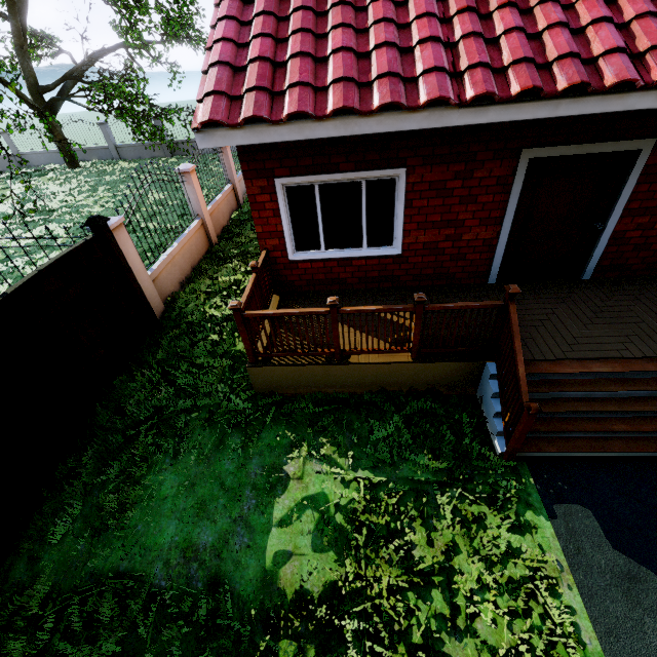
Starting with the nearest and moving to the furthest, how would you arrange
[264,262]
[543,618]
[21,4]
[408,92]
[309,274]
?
1. [543,618]
2. [408,92]
3. [264,262]
4. [309,274]
5. [21,4]

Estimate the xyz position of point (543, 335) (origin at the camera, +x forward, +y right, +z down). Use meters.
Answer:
(4.93, 3.22, 0.10)

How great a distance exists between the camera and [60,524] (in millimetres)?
4082

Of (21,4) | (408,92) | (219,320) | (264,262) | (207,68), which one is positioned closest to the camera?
(408,92)

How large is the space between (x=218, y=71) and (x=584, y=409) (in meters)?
6.55

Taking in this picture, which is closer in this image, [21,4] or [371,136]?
[371,136]

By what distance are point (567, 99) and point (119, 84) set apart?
21734 millimetres

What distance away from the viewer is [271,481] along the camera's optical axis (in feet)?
14.1

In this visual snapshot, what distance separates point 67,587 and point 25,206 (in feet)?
57.4

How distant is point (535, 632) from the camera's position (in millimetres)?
3098

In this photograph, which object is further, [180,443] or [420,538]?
[180,443]

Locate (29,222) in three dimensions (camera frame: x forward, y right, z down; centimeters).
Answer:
(1377, -1255, -445)

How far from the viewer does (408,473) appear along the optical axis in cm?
429

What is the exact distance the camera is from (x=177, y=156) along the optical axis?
21.3m

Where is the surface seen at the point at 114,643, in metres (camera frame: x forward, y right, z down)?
(3.33, -2.17, 3.19)

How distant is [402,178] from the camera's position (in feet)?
16.4

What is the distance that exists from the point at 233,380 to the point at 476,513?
410cm

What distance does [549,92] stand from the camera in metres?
3.75

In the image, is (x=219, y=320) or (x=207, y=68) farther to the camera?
(x=219, y=320)

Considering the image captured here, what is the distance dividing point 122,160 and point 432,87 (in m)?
24.7

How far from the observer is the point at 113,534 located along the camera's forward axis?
4020 millimetres

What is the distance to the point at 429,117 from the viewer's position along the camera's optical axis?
13.1 ft

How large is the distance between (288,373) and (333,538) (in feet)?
7.31
